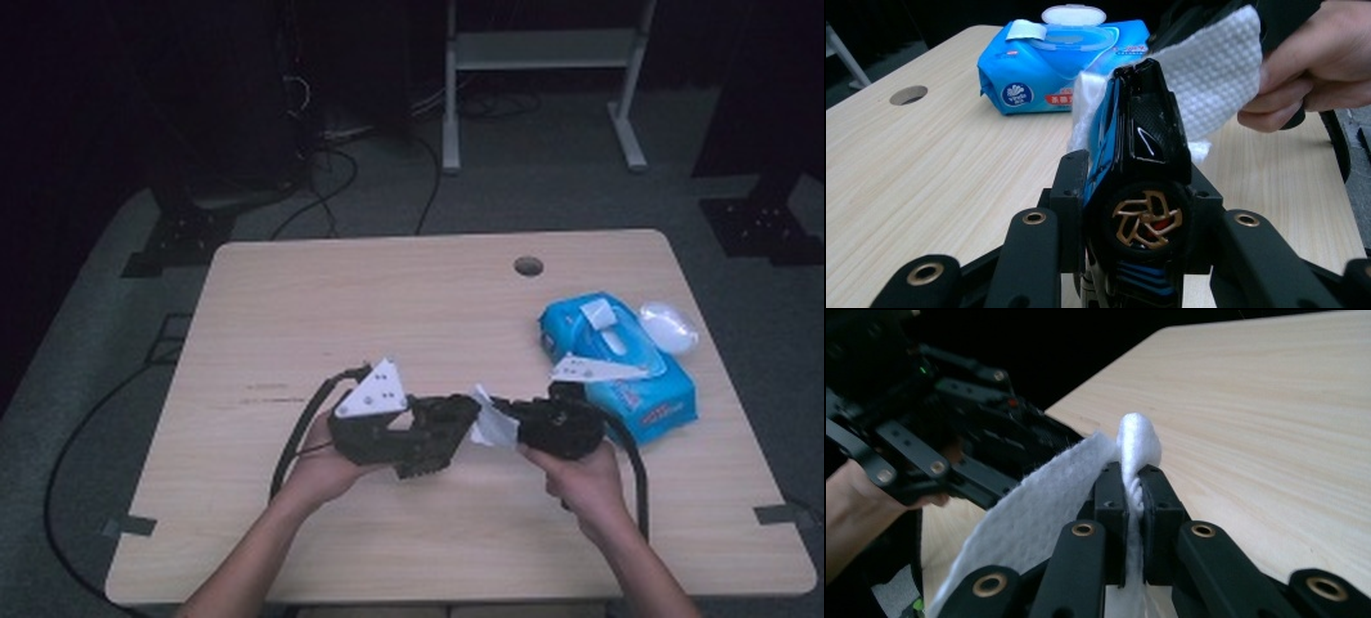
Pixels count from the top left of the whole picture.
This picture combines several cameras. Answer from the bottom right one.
How much further from the camera does the spot at 1309,442 appear to be than the spot at 941,491?
[A] 10 cm [B] 7 cm [C] 5 cm
Answer:
[A] 10 cm
Which has the larger distance to the camera, the spot at 1192,393 or the spot at 1136,550?
[A] the spot at 1192,393 [B] the spot at 1136,550
Answer:
[A] the spot at 1192,393
Can you tell how far the white wipe at 1038,516 is from the camera?
[A] 9 cm [B] 5 cm
Answer:
[A] 9 cm
Who is nearer to the camera, the spot at 1127,395 or the spot at 869,464?
[A] the spot at 1127,395 [B] the spot at 869,464
Answer:
[B] the spot at 869,464
How far is the spot at 1228,439 from where the picture was taken?
[A] 17 cm [B] 44 cm [C] 27 cm
Answer:
[C] 27 cm
Please estimate how far the spot at 1309,442 lies from the white wipe at 1038,516.
[A] 39 cm [B] 63 cm [C] 24 cm
Answer:
[C] 24 cm
